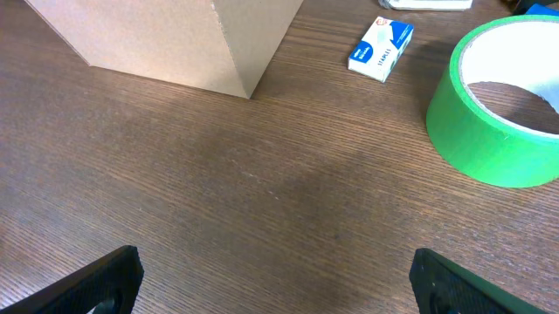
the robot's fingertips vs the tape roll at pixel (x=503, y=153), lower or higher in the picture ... lower
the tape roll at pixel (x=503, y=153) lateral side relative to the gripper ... right
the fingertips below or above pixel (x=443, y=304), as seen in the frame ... above
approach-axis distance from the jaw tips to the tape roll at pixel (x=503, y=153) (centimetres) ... 6.5
